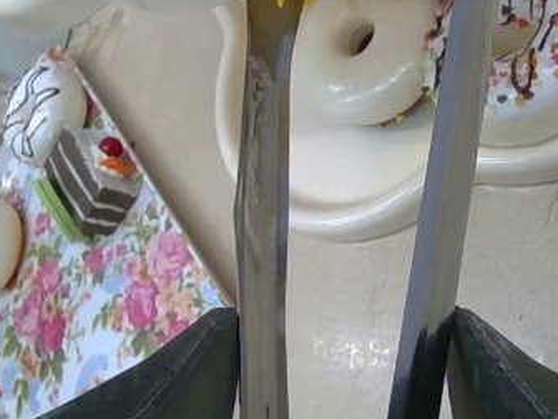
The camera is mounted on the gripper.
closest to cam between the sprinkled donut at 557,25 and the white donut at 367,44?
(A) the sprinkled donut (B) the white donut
(A) the sprinkled donut
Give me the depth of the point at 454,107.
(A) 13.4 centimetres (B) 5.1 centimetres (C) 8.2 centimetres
(A) 13.4 centimetres
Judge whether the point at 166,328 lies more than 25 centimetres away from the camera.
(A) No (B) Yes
(B) Yes
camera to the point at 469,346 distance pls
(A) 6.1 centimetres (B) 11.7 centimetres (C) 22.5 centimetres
(B) 11.7 centimetres
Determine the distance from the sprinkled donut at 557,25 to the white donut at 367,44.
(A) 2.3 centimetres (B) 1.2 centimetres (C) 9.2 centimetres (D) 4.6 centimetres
(C) 9.2 centimetres
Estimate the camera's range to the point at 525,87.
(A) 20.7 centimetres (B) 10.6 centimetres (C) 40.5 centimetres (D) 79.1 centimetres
(A) 20.7 centimetres
